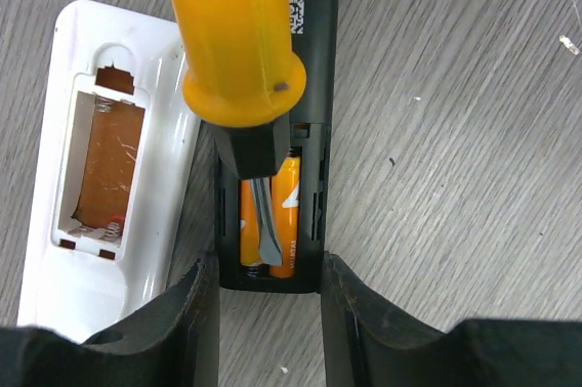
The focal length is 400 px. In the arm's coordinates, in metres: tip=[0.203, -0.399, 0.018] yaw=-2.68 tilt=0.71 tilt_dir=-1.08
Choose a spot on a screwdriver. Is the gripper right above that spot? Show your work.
Screwdriver: pixel (245, 78)
Going straight down, the gripper lands at: (272, 263)
Gap right in the picture ~ 0.000 m
Gap up in the picture ~ 0.052 m
Picture right, in the arm's axes = (cos(yaw), sin(yaw)) = (cos(-2.68), sin(-2.68)) = (-0.895, -0.445)
Picture up, in the arm's axes = (-sin(yaw), cos(yaw)) = (0.445, -0.895)
Move = gap right * picture right + gap up * picture up = 0.000 * (-0.895, -0.445) + 0.052 * (0.445, -0.895) = (0.023, -0.047) m
Target = tip + move = (0.203, -0.399) + (0.023, -0.047) = (0.226, -0.446) m
Distance to move = sqrt(0.023**2 + (-0.047)**2) = 0.052 m
Lined up (within 0.02 m)? 0.052 >= 0.02, so no
